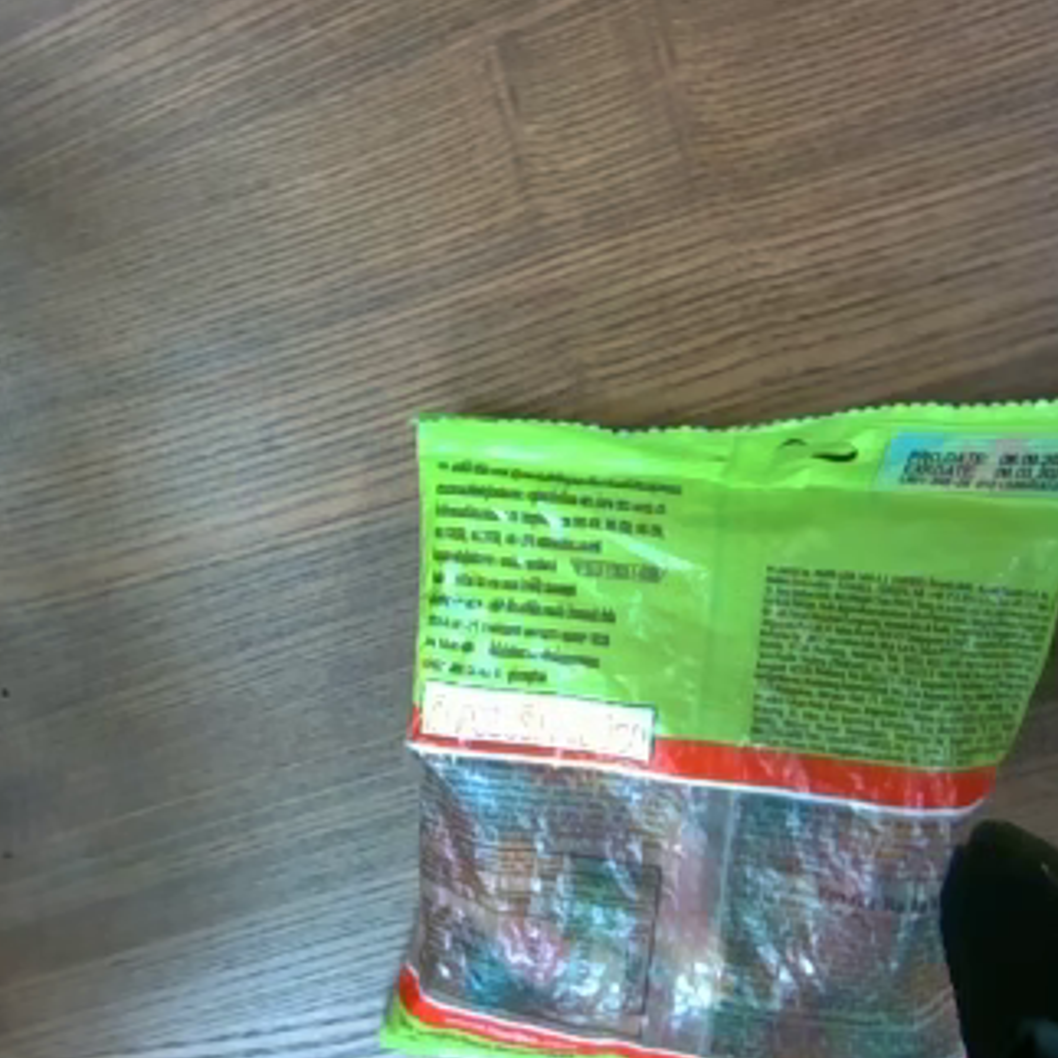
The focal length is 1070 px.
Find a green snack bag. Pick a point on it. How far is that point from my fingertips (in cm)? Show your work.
Where the fingertips would meet: pixel (413, 884), depth ≈ 9.5 cm
Green snack bag: pixel (748, 732), depth ≈ 22.1 cm
Forward = object depth - fingertip depth = 22.1 - 9.5 = 12.6 cm
Right of the fingertips ≈ 6.9 cm
Down from the fingertips ≈ 1.3 cm
Straight-line distance = √(forward² + right² + down²) = √(12.6² + 6.9² + 1.3²) = 14.4 cm
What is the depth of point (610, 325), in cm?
24.5
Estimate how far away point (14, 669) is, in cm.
27.7
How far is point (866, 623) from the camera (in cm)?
21.7
